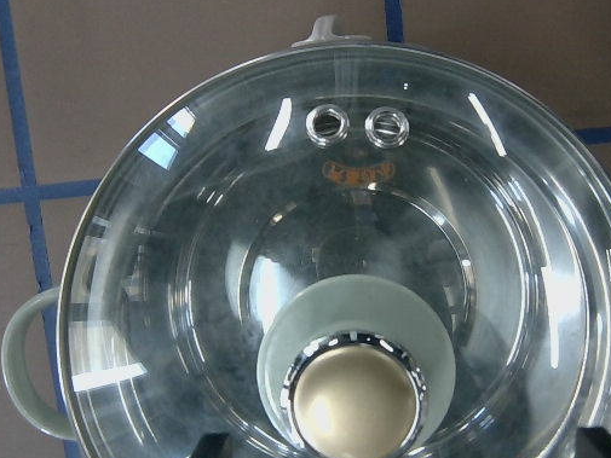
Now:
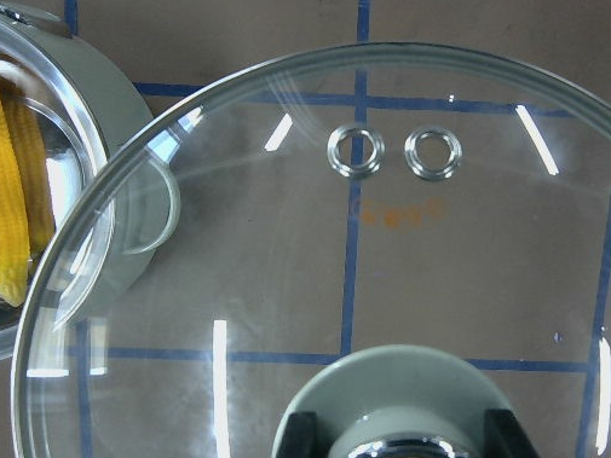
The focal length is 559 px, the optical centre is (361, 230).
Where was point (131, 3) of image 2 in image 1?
[478, 32]
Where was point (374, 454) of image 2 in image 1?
moved
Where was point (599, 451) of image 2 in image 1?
out of view
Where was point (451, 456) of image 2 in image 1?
moved
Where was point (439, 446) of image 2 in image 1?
moved
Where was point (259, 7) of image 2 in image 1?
out of view
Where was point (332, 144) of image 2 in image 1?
moved
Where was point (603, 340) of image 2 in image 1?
out of view
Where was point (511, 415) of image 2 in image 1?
on the gripper
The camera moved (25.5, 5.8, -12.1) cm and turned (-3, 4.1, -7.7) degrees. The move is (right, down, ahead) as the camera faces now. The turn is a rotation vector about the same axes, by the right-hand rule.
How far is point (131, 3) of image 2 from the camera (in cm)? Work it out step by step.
Same point in image 1: (478, 32)
Lens distortion: small
Without the rotation = (478, 32) rotated by (3, -4.1, 7.7) degrees = (466, 17)
Disparity in x = 466 - 131 = 335 px
Pixels from centre = 466 - 361 = 105 px
Depth = (focal length * move right - pixels from centre * move ahead) / disparity = (559 * 25.5 - 105 * (-12.1)) / 335 = (14254.5 - (-1270.5)) / 335 = 15525 / 335 = 46.3 cm
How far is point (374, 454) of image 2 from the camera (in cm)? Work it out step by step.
Same point in image 1: it moved, so can't triangulate
Estimated depth ~ 12.7 cm
